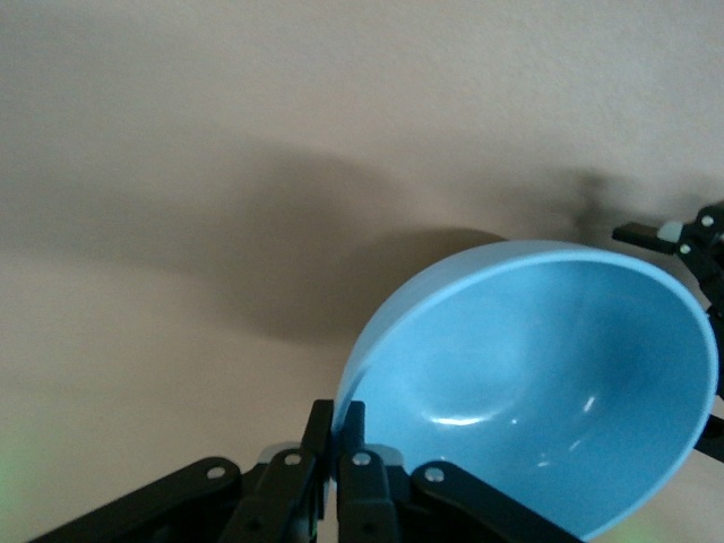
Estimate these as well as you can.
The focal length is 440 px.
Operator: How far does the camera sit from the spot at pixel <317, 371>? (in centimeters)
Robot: 34.4
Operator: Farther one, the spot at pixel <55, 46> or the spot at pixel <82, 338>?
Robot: spot at pixel <82, 338>
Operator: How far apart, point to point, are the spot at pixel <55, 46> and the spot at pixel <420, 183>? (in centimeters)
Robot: 21.6
